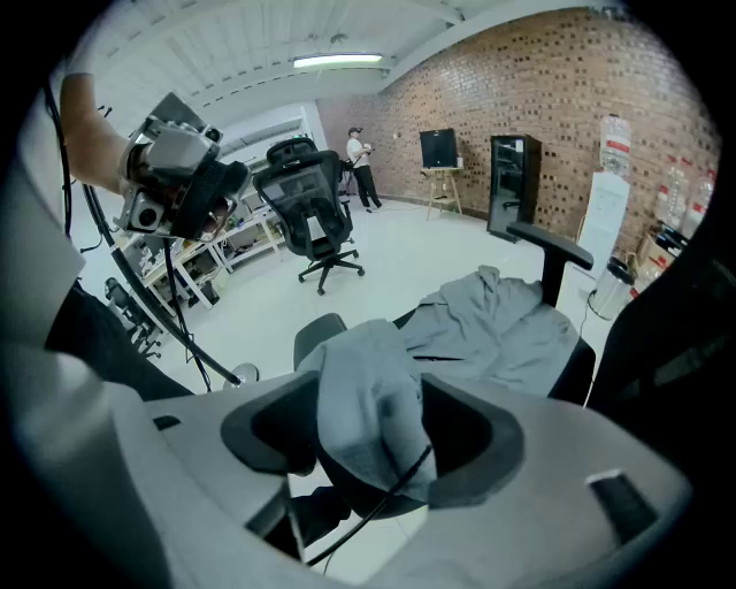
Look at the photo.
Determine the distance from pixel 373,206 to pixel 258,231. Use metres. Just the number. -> 2.37
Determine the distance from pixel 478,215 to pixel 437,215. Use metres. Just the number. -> 0.61
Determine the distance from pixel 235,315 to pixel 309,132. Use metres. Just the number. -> 2.81
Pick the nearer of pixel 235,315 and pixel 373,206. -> pixel 235,315
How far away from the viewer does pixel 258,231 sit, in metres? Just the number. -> 2.53
